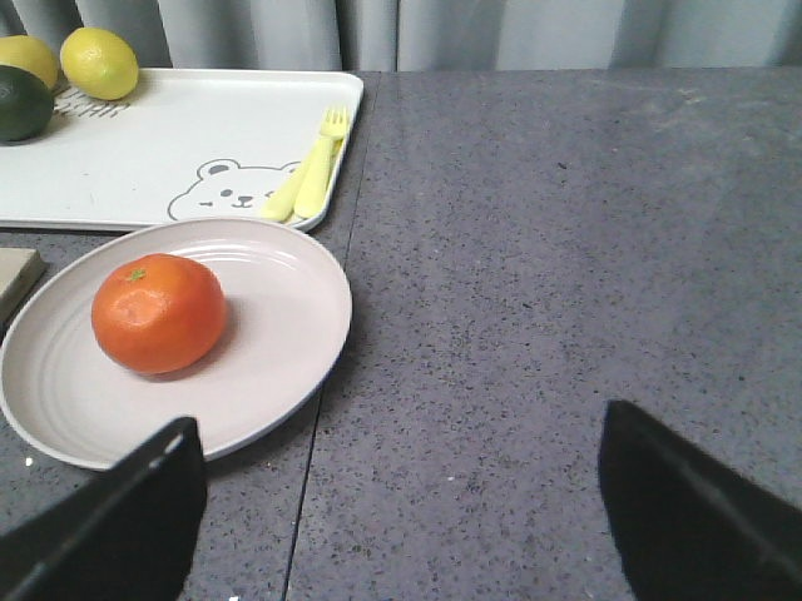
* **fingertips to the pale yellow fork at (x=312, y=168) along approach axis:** 0.413 meters
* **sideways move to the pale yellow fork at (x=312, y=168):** 0.076 meters to the left
